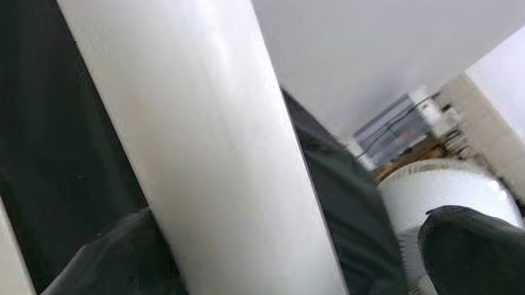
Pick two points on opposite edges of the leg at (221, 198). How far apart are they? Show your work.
True span ≈ 3.2 cm
Edge pixels: (159, 225), (304, 164)
Span in pixels = √((304 - 159)² + (225 - 164)²) = 157 px
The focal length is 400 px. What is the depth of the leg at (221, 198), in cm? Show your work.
Depth = focal length × true span / span in pixels = 400 × 3.2 / 157 = 8.2 cm
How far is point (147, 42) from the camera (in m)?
0.069
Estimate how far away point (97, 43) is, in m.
0.071
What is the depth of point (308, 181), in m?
0.085
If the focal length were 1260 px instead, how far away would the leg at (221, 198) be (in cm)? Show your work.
Depth = focal length × true span / span in pixels = 1260 × 3.2 / 157 = 25.7 cm
